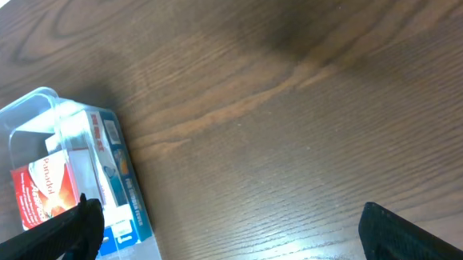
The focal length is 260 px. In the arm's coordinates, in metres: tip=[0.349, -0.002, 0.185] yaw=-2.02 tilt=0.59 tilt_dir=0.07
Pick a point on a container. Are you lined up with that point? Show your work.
Container: pixel (35, 120)
Spot straight below the gripper: (288, 172)
Gap right in the picture ≈ -0.289 m
Gap up in the picture ≈ 0.055 m
Picture right, in the arm's axes = (cos(yaw), sin(yaw)) = (cos(-2.02), sin(-2.02)) = (-0.434, -0.901)
Picture up, in the arm's axes = (-sin(yaw), cos(yaw)) = (0.901, -0.434)
Move = gap right * picture right + gap up * picture up = -0.289 * (-0.434, -0.901) + 0.055 * (0.901, -0.434) = (0.175, 0.237) m
Target = tip + move = (0.349, -0.002) + (0.175, 0.237) = (0.524, 0.235) m
Length of the move = sqrt(0.175^2 + 0.237^2) = 0.295 m
Lined up (within 0.02 m)? 0.295 >= 0.02, so no
